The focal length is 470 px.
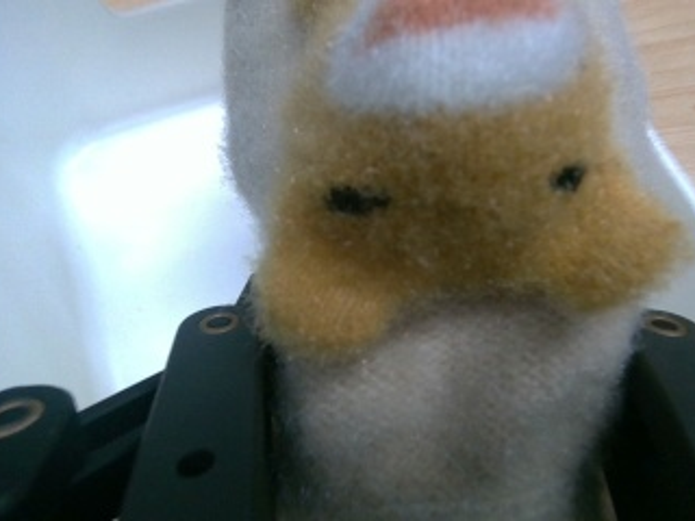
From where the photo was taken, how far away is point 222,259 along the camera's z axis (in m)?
0.217

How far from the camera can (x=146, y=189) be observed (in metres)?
0.230

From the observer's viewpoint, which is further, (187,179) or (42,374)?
(187,179)

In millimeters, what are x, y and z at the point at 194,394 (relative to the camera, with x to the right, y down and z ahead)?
(-21, 18, 66)

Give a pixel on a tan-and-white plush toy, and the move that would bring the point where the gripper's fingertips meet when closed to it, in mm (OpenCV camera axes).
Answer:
(446, 218), offset (-7, -7, -56)

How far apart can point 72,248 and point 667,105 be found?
0.308 metres

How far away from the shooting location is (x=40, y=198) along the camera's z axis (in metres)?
0.220

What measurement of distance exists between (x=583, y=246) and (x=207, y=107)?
0.228 metres

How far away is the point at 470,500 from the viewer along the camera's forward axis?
2.65 inches

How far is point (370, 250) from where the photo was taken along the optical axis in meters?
0.058

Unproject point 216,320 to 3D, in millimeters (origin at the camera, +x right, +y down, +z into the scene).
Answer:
(-23, 11, 85)

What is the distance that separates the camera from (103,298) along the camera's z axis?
21.0 centimetres

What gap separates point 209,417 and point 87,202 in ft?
0.657

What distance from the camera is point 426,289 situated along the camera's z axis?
60 mm

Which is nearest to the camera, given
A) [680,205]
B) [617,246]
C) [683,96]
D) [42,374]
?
[617,246]

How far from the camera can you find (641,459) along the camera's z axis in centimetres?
6.3

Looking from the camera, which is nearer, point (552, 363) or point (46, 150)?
point (552, 363)
